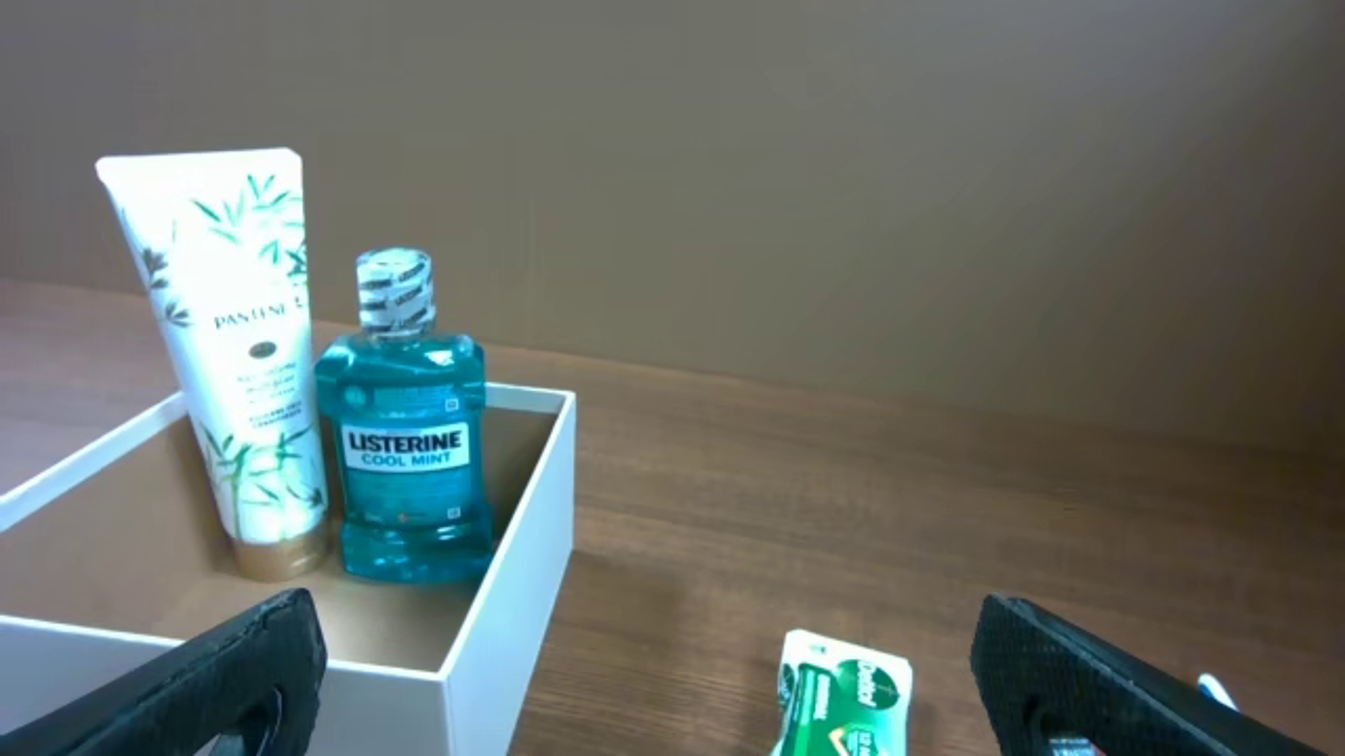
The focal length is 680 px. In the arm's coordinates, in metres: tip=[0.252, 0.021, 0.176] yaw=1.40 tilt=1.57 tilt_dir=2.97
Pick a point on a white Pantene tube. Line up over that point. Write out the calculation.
White Pantene tube: pixel (207, 206)
Where the gripper would land: below the image
Offset right in the image ≈ -0.193 m
Offset up in the image ≈ 0.211 m
Image right, in the arm's axes = (cos(yaw), sin(yaw)) = (cos(1.40), sin(1.40)) = (0.170, 0.985)
Image up, in the arm's axes = (-sin(yaw), cos(yaw)) = (-0.985, 0.170)
Move = offset right × image right + offset up × image up = -0.193 × (0.170, 0.985) + 0.211 × (-0.985, 0.170) = (-0.241, -0.154) m
Goal = tip + move = (0.252, 0.021) + (-0.241, -0.154) = (0.011, -0.133) m
Distance to move = √((-0.241)² + (-0.154)²) = 0.286 m
Lined up to begin with (within 0.02 m)? 0.286 ≥ 0.02, so no
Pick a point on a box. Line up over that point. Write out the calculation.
Box: pixel (118, 576)
Where the gripper would land: below the image
Offset right in the image ≈ -0.231 m
Offset up in the image ≈ 0.161 m
Image right, in the arm's axes = (cos(yaw), sin(yaw)) = (cos(1.40), sin(1.40)) = (0.170, 0.985)
Image up, in the arm's axes = (-sin(yaw), cos(yaw)) = (-0.985, 0.170)
Move = offset right × image right + offset up × image up = -0.231 × (0.170, 0.985) + 0.161 × (-0.985, 0.170) = (-0.198, -0.200) m
Goal = tip + move = (0.252, 0.021) + (-0.198, -0.200) = (0.054, -0.179) m
Distance to move = √((-0.198)² + (-0.200)²) = 0.281 m
Lined up to begin with (within 0.02 m)? 0.281 ≥ 0.02, so no
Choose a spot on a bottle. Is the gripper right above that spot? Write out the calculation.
Bottle: pixel (400, 370)
Where the gripper would land: below the image
Offset right in the image ≈ -0.114 m
Offset up in the image ≈ 0.205 m
Image right, in the arm's axes = (cos(yaw), sin(yaw)) = (cos(1.40), sin(1.40)) = (0.170, 0.985)
Image up, in the arm's axes = (-sin(yaw), cos(yaw)) = (-0.985, 0.170)
Move = offset right × image right + offset up × image up = -0.114 × (0.170, 0.985) + 0.205 × (-0.985, 0.170) = (-0.221, -0.077) m
Goal = tip + move = (0.252, 0.021) + (-0.221, -0.077) = (0.031, -0.056) m
Distance to move = √((-0.221)² + (-0.077)²) = 0.234 m
Lined up (within 0.02 m)? 0.234 ≥ 0.02, so no
